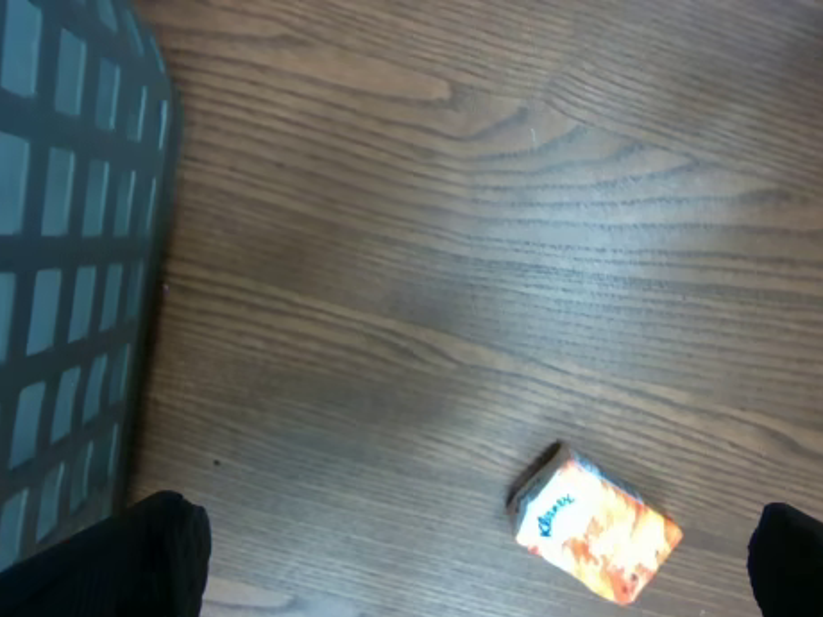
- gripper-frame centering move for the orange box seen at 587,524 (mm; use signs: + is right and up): [58, -148]
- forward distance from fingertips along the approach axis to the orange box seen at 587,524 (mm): 148
